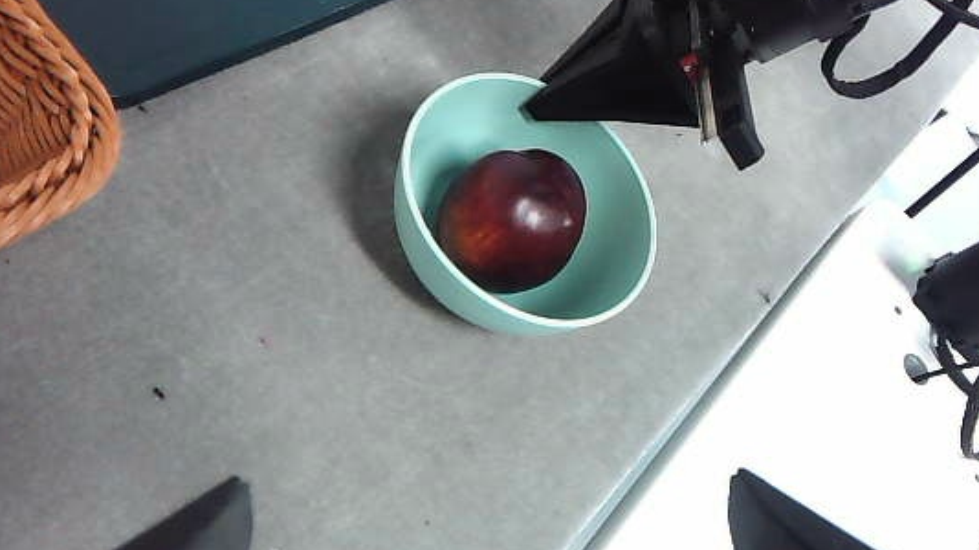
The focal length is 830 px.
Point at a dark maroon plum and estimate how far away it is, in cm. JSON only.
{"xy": [512, 211], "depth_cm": 34.2}
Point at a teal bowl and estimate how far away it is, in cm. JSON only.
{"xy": [472, 120], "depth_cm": 37.9}
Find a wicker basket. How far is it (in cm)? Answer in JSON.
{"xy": [4, 120], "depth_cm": 28.4}
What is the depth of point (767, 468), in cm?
42.0
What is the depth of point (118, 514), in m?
0.285
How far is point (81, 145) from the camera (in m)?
0.262
